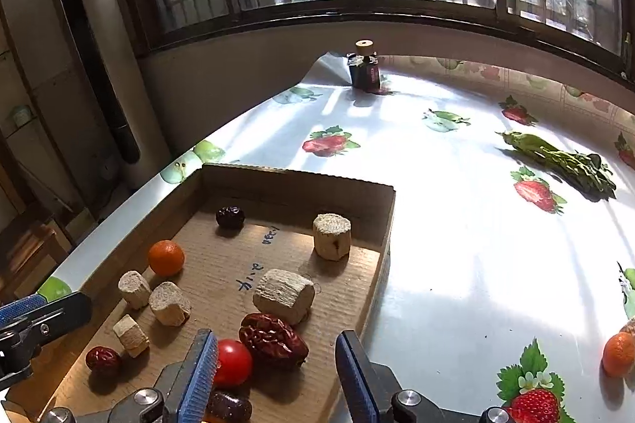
> Sweeping upward from the bottom border of the picture, would the red tomato near column 232, row 362 be reached before the dark bottle near column 364, row 67?
yes
> With only the camera's flash lighting them and equally reflective surfaces, which should I tell someone will look dimmer, the dark date near column 229, row 408 or the dark bottle near column 364, row 67?
the dark bottle
> From the viewpoint of someone looking back toward the camera, is the dark date near column 229, row 408 left of the dark bottle near column 364, row 67?
no
> If a vertical line swept across the image from left to right, which would it hit last: the dark bottle near column 364, row 67 or the red tomato near column 232, row 362?
the dark bottle
> If objects in the photo were listed from top to bottom, which of the large red date near column 274, row 342 or the dark date near column 229, row 408 would come later?
the dark date
